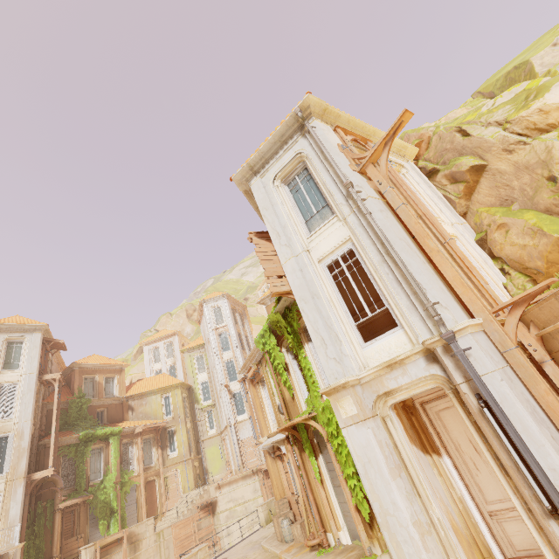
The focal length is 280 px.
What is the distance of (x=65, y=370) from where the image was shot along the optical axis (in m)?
31.0

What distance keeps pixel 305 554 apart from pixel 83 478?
77.4ft

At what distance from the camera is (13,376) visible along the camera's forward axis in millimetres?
23125

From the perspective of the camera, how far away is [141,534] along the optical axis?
2147cm

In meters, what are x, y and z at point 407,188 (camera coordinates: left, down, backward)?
(-4.24, -3.02, -9.26)

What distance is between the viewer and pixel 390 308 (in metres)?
6.85

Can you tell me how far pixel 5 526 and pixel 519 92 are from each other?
35.8m

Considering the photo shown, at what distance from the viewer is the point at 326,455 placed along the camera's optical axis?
11.6 metres

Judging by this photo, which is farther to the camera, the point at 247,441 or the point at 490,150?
the point at 247,441

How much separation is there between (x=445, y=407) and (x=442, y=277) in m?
3.76

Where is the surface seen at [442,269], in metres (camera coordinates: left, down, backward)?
(-3.64, -0.22, -6.24)

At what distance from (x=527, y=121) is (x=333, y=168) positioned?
5.99 meters

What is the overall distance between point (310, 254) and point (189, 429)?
34393 millimetres

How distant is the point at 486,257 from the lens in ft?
31.1

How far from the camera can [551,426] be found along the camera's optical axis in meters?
4.71

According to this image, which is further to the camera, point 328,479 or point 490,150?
point 328,479

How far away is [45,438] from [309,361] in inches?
1032

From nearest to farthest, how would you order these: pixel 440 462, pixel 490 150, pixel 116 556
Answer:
1. pixel 440 462
2. pixel 490 150
3. pixel 116 556

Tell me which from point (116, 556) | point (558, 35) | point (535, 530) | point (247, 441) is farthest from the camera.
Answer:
point (247, 441)

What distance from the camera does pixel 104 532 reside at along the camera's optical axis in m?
23.6

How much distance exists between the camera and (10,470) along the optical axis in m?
20.1

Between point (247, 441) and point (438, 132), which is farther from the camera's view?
point (247, 441)

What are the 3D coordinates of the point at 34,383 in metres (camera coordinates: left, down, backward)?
(20.68, 8.74, -23.59)
